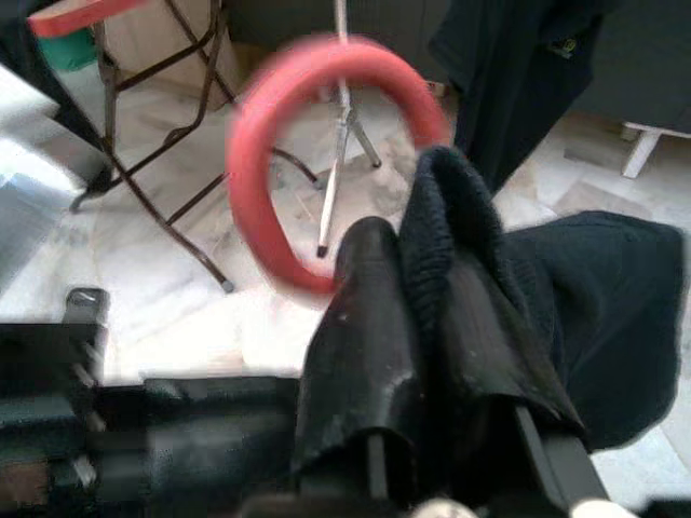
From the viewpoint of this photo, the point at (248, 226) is 0.079 m away.
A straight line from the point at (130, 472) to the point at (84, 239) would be 1.259 m long.
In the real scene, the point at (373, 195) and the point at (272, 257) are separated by 1.168 m, point to point.
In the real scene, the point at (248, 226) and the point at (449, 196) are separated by 0.037 m, point to point.
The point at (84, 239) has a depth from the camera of 1.164 m.
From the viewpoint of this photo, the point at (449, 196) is 0.079 m away.
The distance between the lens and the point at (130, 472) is 0.095 m.
